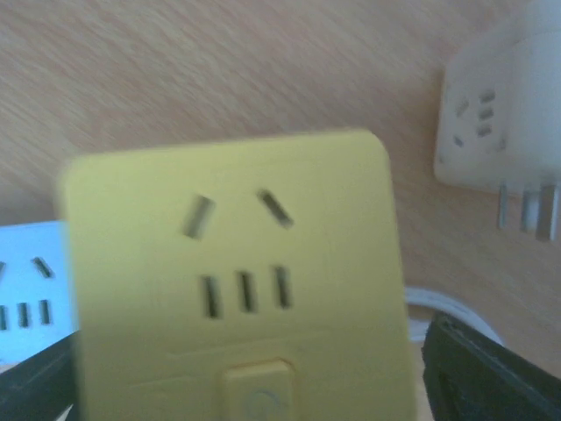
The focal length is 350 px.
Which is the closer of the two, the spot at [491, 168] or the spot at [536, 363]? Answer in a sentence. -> The spot at [491, 168] is in front.
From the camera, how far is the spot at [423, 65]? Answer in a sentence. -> It's roughly 0.160 m from the lens.
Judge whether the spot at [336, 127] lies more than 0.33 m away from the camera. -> No.
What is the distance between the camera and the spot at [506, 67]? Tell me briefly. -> 0.115 m or so.
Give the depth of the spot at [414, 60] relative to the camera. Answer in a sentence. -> The depth is 0.159 m.
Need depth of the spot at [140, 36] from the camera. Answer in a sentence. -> That's 0.144 m.
